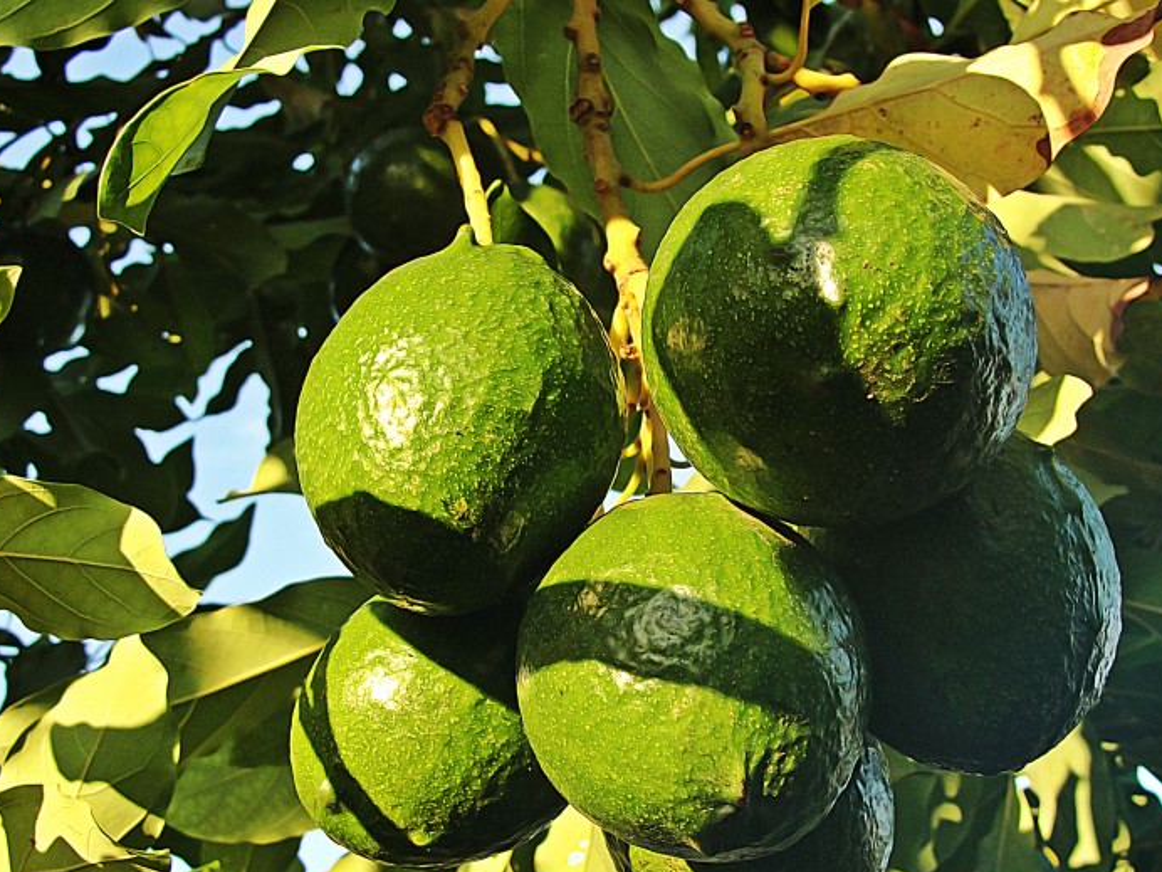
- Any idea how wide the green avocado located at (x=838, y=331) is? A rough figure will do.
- around 9 centimetres
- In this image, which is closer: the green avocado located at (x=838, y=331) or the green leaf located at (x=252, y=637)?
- the green avocado
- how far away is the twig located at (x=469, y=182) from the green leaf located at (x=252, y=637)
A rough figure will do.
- around 16 centimetres
